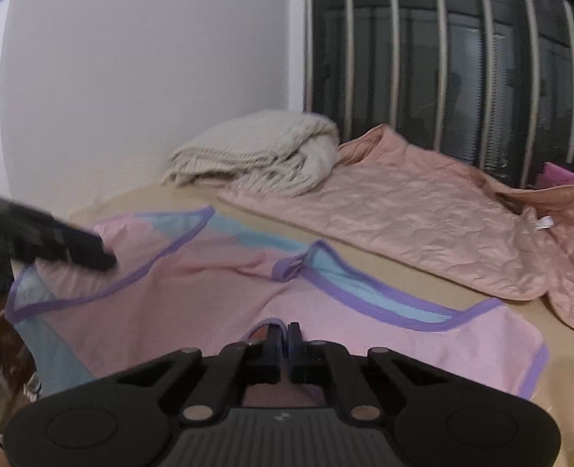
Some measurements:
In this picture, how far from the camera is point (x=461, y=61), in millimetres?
555 millimetres
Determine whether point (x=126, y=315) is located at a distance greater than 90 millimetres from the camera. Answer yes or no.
yes
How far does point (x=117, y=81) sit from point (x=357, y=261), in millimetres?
557 millimetres
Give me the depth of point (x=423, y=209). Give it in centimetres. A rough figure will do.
42 centimetres
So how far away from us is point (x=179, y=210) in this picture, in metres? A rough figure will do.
0.41 metres
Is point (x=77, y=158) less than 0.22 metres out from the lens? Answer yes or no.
no
